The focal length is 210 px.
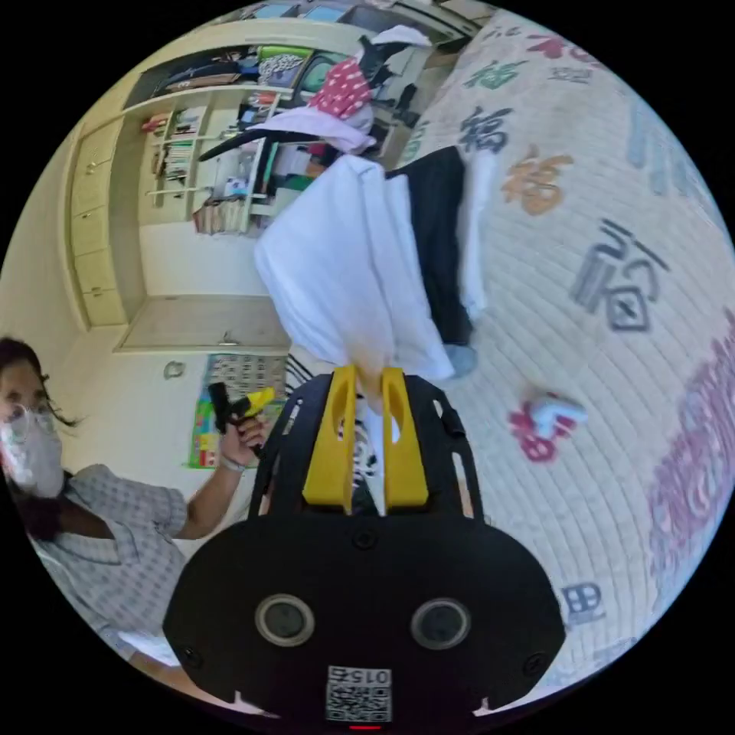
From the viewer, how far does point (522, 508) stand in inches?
4.10

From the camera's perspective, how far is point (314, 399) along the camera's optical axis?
0.093m

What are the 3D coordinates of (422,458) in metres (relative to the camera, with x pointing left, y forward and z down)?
(-0.018, 0.070, 0.029)

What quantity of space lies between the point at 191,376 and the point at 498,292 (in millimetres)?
1778

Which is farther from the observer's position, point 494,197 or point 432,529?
point 494,197

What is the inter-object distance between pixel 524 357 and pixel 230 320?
2.199 m

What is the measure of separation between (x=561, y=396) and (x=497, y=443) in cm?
5.8

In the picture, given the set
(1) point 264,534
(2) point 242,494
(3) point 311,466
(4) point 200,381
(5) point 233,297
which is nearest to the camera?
(1) point 264,534

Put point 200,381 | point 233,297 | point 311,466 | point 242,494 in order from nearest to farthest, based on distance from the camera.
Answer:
point 311,466
point 242,494
point 200,381
point 233,297

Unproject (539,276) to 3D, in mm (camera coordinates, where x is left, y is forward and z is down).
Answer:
(-105, 100, -61)

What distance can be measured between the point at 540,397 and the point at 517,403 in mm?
17

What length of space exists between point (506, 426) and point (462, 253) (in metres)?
0.129

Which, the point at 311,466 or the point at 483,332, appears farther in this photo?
the point at 483,332

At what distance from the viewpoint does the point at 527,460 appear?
4.26 inches

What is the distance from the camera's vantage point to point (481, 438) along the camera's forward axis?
0.478ft

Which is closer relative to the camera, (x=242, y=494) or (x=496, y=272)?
(x=496, y=272)

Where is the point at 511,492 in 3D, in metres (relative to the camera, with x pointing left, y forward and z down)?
(-0.098, 0.115, 0.081)

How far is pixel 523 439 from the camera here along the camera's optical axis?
114mm

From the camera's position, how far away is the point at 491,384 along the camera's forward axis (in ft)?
0.459

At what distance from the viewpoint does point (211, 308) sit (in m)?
1.749

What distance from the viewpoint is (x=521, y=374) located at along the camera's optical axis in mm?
118

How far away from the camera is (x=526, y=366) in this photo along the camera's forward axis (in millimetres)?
114

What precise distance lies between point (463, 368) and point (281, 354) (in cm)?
175.0
